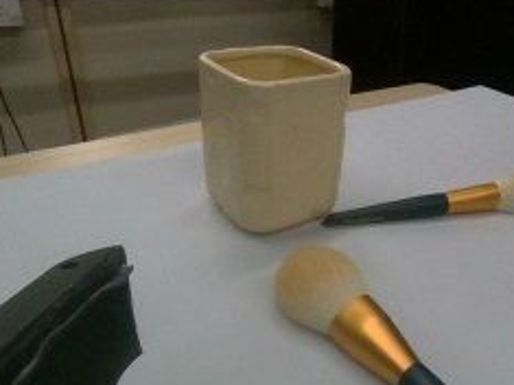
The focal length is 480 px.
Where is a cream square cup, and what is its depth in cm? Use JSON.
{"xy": [274, 90], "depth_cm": 27.2}
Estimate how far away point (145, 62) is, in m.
1.468
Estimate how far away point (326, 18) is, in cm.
181.7
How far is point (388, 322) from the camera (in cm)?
23.9
